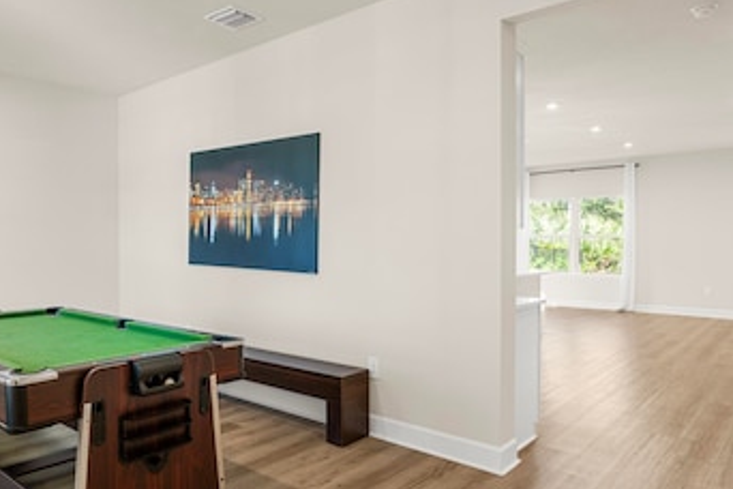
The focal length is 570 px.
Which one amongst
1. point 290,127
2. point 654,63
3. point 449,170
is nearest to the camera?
point 449,170

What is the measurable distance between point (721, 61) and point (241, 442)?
4640 millimetres

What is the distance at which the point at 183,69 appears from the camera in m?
4.70

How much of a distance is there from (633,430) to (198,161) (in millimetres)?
3690

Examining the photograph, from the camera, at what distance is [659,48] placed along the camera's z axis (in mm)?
4549

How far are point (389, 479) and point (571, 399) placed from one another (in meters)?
2.29

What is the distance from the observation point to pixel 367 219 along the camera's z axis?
3.66 metres

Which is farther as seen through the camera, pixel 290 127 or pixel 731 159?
pixel 731 159

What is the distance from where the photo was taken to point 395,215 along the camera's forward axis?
11.6ft

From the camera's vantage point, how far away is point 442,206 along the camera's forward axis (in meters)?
3.34

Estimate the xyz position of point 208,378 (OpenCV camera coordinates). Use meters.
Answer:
(-0.69, 0.58, 2.39)

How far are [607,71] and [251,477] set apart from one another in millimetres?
4222

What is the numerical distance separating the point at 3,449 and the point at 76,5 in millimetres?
2712

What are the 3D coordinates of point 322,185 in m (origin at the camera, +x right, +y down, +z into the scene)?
(-0.33, -0.40, 3.87)

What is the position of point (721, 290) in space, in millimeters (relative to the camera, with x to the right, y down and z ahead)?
(5250, 699, 9768)

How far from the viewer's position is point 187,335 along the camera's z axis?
2.66 meters

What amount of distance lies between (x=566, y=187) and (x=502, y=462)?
8.69 meters

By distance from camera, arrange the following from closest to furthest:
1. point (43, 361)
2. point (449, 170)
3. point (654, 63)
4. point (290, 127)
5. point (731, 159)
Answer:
point (43, 361)
point (449, 170)
point (290, 127)
point (654, 63)
point (731, 159)

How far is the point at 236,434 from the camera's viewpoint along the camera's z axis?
356cm

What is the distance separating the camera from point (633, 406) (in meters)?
4.66

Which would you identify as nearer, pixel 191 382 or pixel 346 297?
pixel 191 382

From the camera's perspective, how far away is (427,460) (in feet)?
10.9

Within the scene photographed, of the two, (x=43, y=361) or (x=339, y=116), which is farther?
(x=339, y=116)
